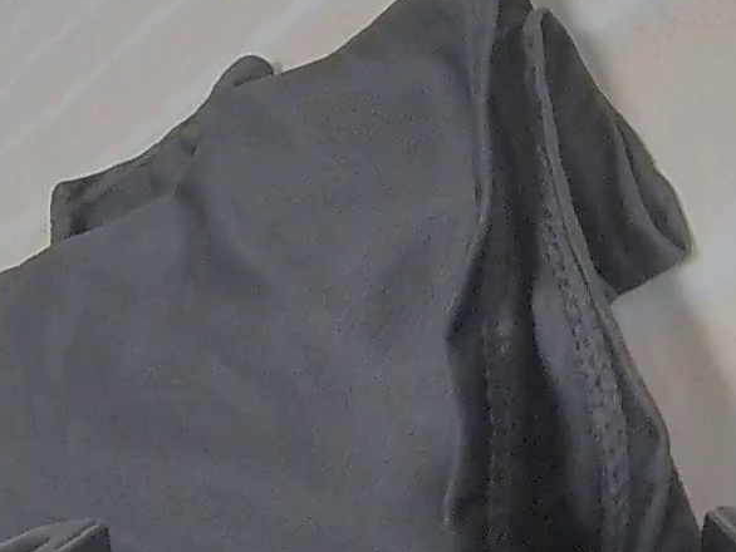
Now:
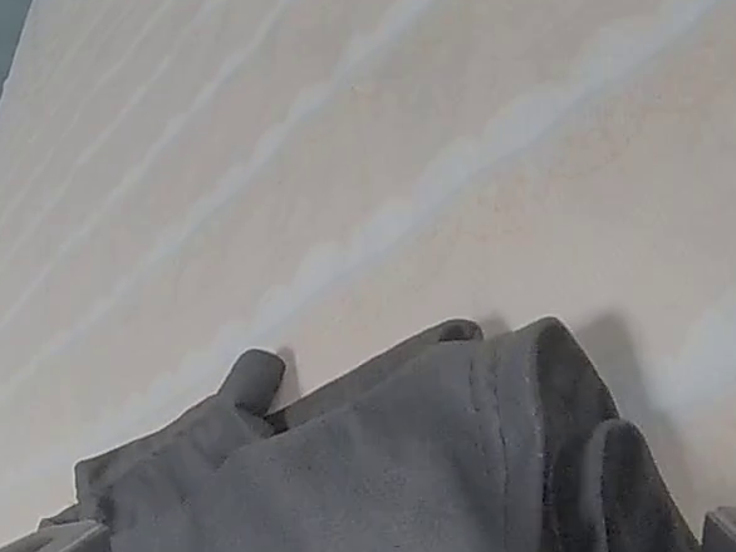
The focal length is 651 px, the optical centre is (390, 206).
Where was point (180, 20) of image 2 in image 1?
out of view
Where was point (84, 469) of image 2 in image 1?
[62, 191]
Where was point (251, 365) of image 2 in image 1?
[240, 67]
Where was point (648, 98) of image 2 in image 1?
out of view
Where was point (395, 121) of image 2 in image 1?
out of view
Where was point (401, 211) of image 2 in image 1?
out of view
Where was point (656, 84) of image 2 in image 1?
out of view
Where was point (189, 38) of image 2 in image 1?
out of view
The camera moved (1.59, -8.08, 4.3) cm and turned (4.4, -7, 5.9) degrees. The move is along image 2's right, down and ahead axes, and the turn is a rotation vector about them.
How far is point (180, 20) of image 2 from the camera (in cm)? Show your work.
Same point in image 1: out of view, so can't triangulate
Depth: about 41.8 cm
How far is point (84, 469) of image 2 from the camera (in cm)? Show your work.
Same point in image 1: (62, 191)
Lens distortion: too large to triangulate
Depth: about 24.7 cm
